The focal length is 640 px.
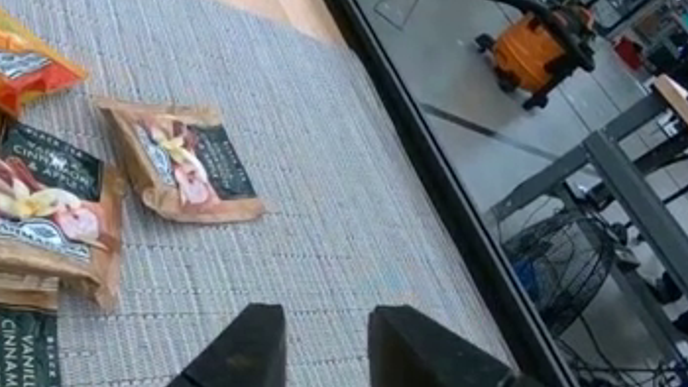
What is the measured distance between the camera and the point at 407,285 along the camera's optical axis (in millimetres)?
366

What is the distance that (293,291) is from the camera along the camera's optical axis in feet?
0.968

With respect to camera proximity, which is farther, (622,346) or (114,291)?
(622,346)

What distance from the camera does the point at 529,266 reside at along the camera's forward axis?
1888 mm

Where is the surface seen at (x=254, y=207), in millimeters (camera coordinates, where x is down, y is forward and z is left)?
(7, 310, 44)

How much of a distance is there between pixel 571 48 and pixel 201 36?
3590 mm

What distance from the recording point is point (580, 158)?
8.402 ft

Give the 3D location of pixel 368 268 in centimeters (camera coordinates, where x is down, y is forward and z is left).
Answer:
(4.1, 34.9, -1.2)

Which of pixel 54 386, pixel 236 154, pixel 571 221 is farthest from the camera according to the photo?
pixel 571 221

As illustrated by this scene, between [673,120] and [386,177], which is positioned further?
[673,120]

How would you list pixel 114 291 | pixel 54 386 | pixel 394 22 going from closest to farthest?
pixel 54 386
pixel 114 291
pixel 394 22

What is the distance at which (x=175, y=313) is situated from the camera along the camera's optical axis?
23.9cm

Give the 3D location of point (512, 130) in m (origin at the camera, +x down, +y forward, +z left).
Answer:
(-0.335, 3.565, -0.888)

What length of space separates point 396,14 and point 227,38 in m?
3.188

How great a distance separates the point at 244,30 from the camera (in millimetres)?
415

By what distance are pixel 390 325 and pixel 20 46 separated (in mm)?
226

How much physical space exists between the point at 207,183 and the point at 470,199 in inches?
8.36

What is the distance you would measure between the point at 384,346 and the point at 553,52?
3.874m

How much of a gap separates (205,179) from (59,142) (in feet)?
0.227

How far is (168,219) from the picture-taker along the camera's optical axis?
0.266 metres

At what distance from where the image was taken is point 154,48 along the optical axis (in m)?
0.333

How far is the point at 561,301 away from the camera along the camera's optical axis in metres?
1.816

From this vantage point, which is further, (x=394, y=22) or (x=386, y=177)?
(x=394, y=22)
